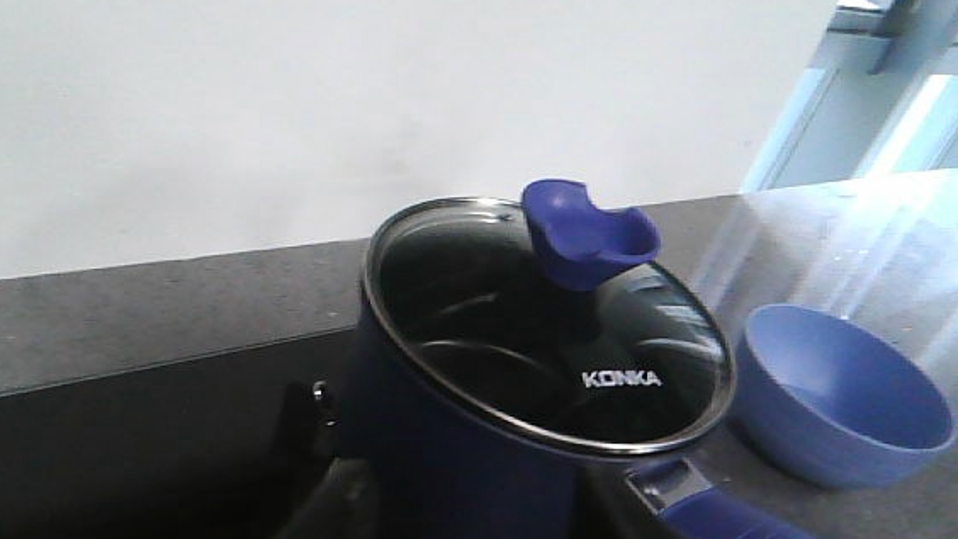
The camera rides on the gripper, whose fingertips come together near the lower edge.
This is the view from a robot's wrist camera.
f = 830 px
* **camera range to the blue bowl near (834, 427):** 507 mm
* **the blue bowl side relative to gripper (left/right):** right
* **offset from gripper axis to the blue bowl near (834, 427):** right by 220 mm, down by 187 mm
